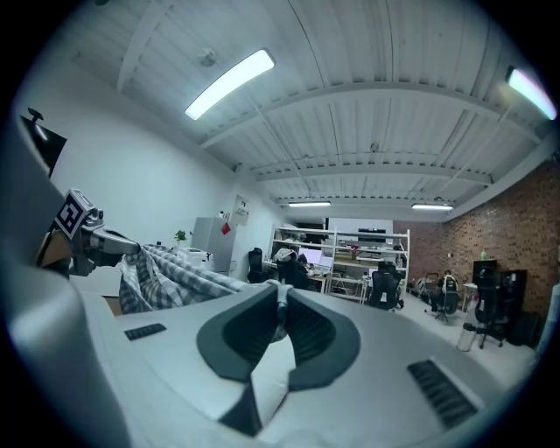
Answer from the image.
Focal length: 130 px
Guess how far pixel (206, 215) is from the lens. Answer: 2187 mm, roughly.
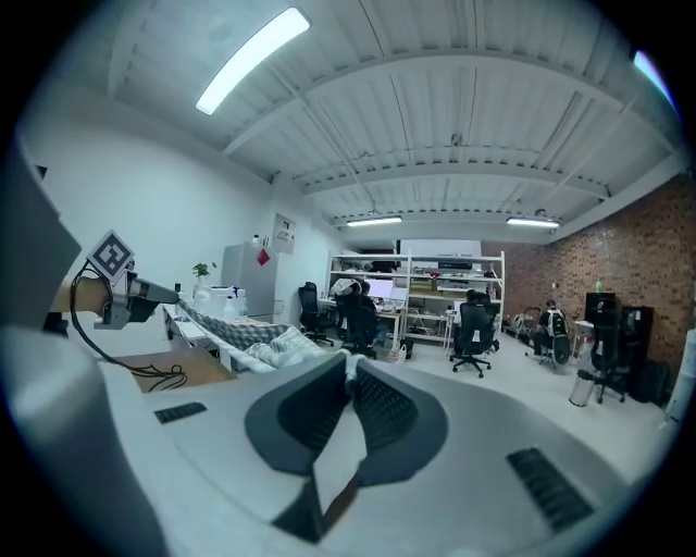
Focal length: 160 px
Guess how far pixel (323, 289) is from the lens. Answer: 3781 mm, roughly.
